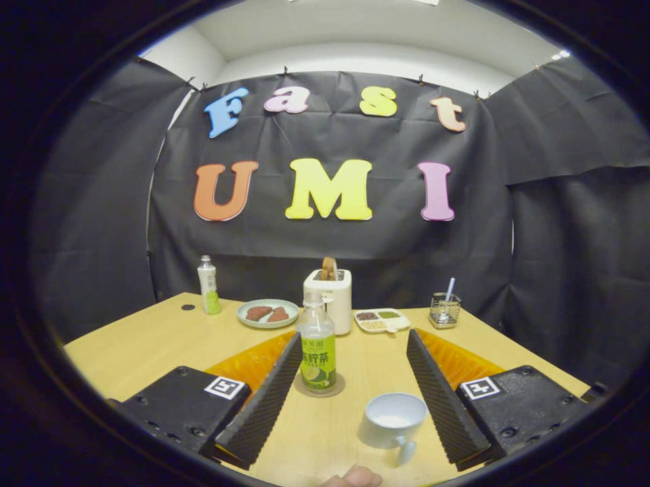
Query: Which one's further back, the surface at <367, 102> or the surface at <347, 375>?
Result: the surface at <367, 102>
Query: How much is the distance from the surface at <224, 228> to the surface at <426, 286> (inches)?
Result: approximately 35.4 inches
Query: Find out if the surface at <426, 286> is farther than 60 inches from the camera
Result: no
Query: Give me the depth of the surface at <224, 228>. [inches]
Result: approximately 33.9 inches
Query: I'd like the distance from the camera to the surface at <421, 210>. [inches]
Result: approximately 32.5 inches
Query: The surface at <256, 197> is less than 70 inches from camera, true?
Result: yes
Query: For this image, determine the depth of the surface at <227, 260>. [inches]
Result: approximately 33.6 inches
